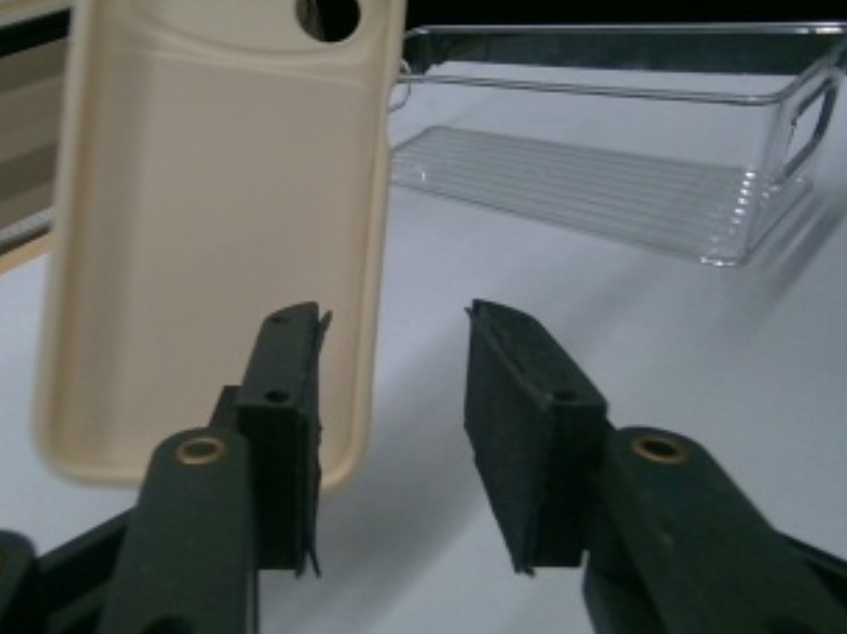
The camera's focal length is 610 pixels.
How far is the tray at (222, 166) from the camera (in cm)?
16.0
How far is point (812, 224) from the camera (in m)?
0.27
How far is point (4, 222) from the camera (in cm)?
135.3
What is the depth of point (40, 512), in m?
0.23
